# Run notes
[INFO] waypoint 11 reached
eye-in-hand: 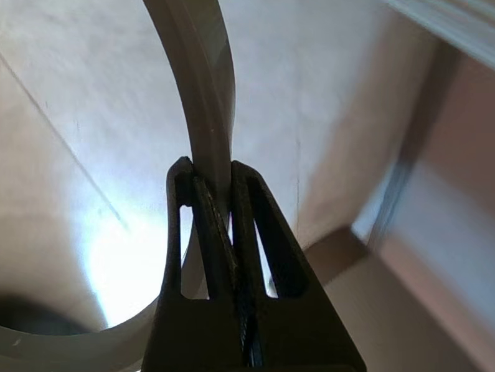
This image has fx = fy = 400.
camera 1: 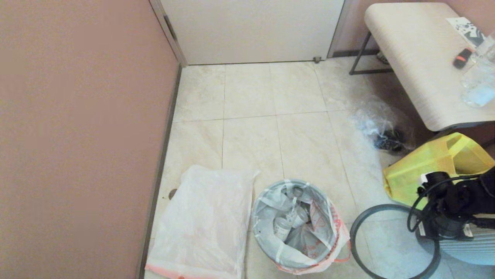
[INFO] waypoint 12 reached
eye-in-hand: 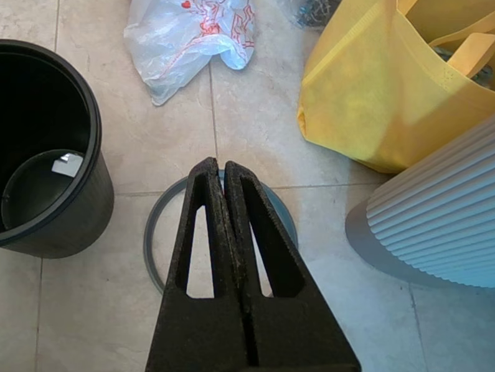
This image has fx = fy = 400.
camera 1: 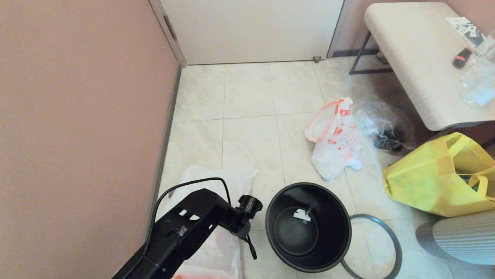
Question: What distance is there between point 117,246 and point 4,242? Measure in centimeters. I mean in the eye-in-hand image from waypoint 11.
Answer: 17.5 cm.

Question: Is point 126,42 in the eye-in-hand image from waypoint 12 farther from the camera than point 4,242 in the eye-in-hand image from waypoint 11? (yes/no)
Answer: Yes.

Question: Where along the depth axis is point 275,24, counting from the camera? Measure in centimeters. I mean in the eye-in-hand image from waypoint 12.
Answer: 84.2 cm.

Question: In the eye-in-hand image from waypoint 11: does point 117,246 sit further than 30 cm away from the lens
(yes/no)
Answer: Yes.

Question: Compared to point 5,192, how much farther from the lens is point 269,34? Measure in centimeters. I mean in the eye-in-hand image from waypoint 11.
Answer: 6.8 cm.

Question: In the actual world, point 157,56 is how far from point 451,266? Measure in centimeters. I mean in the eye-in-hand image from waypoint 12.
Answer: 56.4 cm.

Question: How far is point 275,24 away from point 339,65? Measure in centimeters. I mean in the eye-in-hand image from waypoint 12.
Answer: 25.0 cm.

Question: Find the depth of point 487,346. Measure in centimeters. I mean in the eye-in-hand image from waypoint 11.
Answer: 102.5 cm.

